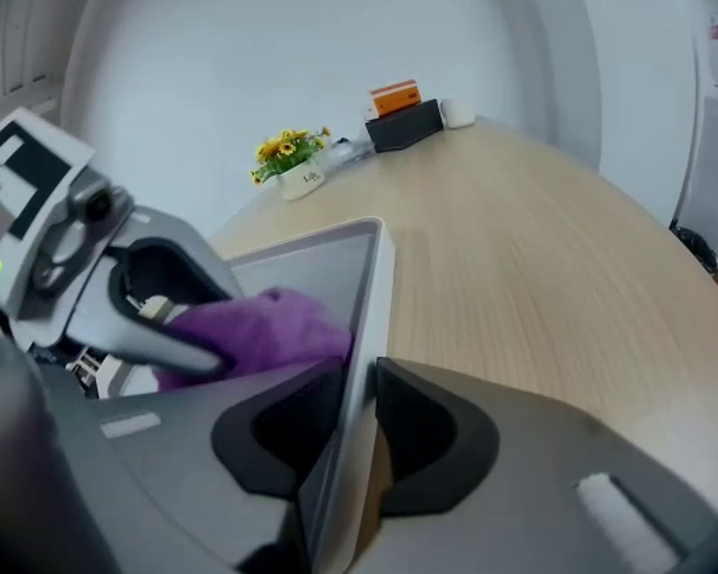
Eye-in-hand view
what is distance of the surface at 372,135 to the camera
[A] 0.81 metres
[B] 1.31 metres
[C] 0.31 metres
[D] 0.51 metres
D
what is distance of the surface at 421,244 to the camera
[A] 0.32 metres
[B] 0.12 metres
[C] 0.20 metres
[D] 0.08 metres
C
what is distance of the surface at 207,135 to the camera
[A] 0.44 metres
[B] 1.98 metres
[C] 0.73 metres
[D] 1.20 metres
C
what is distance of the surface at 363,325 to the camera
[A] 0.12 metres
[B] 0.06 metres
A
what is distance of the surface at 561,275 to the camera
[A] 0.06 metres
[B] 0.42 metres
[C] 0.11 metres
[D] 0.22 metres
C
what is distance of the surface at 318,213 to the camera
[A] 0.20 metres
[B] 0.36 metres
B
how far the surface at 207,135 from the surface at 318,213
[A] 0.10 metres
[B] 0.96 metres
[C] 0.45 metres
[D] 0.21 metres
B
